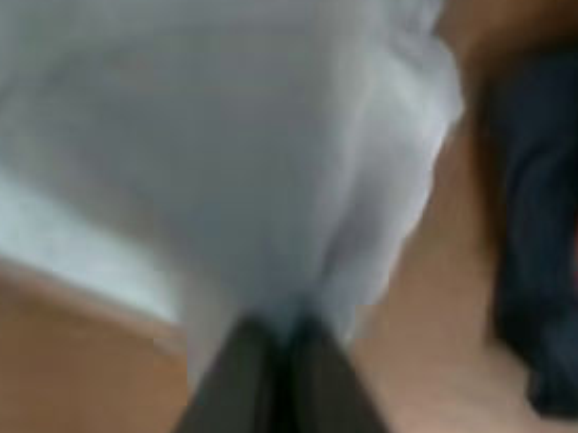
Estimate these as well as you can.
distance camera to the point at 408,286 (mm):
444
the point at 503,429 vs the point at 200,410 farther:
point at 503,429
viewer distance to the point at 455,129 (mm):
443
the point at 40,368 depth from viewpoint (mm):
439
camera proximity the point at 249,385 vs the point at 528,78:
point at 249,385
